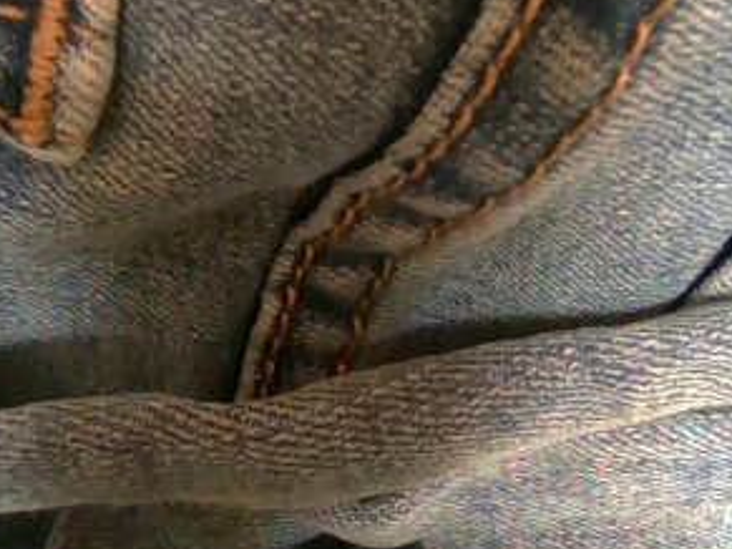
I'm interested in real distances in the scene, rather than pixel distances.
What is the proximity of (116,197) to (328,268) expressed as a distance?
21 millimetres

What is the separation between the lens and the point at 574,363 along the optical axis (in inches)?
3.23

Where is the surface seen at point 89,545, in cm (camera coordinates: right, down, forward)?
(-3.1, 3.0, 9.2)

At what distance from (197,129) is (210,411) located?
2.9 cm

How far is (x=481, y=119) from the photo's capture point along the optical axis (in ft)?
0.24

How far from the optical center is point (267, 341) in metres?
0.09

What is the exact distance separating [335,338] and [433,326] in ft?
0.03

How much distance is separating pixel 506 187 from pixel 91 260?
0.04m

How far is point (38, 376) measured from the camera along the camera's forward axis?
0.09 m

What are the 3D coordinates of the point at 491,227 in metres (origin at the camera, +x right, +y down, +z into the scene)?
(0.012, -0.004, 0.079)

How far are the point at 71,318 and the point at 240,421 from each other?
0.069ft

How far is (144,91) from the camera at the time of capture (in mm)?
73

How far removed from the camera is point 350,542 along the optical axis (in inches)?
3.35

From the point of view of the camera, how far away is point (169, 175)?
0.251 feet

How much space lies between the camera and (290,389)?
0.288 ft

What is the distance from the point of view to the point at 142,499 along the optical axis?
0.282ft

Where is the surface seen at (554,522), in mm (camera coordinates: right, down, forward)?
(22, 29, 95)
